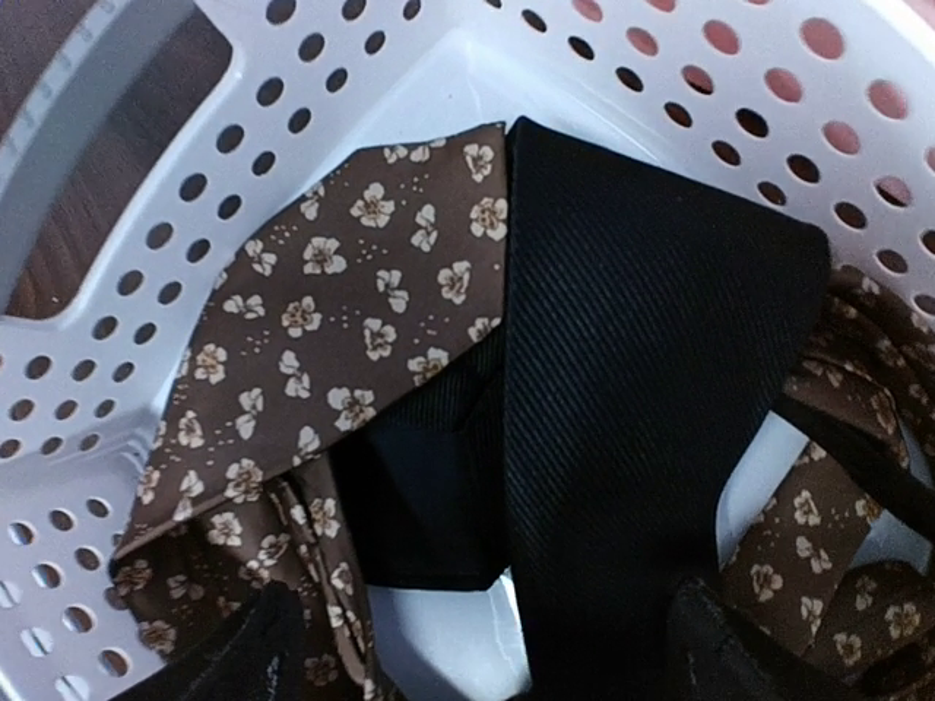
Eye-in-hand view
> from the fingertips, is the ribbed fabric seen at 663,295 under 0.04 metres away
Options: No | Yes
No
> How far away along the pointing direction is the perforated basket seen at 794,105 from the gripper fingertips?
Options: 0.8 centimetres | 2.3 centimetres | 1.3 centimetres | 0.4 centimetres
2.3 centimetres
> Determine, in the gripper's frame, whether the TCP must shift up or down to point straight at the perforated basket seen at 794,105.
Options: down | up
up
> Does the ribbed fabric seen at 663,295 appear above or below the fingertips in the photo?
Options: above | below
above
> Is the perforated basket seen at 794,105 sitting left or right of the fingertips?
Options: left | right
right
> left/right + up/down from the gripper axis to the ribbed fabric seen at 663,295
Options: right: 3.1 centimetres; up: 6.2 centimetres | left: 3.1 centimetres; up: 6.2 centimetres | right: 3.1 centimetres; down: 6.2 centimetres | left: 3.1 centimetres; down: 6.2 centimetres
right: 3.1 centimetres; up: 6.2 centimetres
